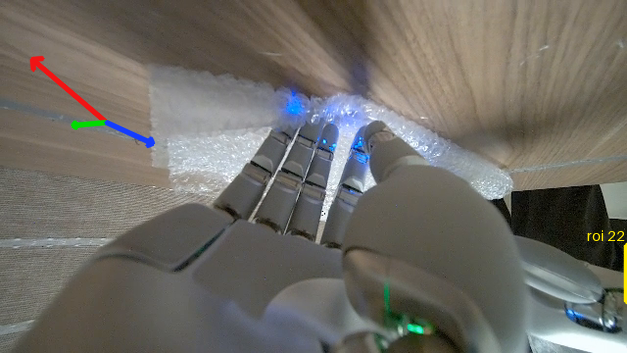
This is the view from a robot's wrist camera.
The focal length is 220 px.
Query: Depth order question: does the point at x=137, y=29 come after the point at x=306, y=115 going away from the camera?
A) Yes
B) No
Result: B
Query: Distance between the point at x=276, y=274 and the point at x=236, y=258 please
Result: 0.012 m
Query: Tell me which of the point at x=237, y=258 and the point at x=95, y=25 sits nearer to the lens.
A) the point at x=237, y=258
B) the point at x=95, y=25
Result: A
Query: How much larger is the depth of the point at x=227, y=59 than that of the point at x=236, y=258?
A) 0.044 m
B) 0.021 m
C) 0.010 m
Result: A
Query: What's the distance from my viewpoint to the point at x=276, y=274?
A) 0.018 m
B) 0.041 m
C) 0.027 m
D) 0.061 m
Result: D
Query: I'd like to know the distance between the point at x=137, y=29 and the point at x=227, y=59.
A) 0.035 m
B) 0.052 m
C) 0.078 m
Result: A
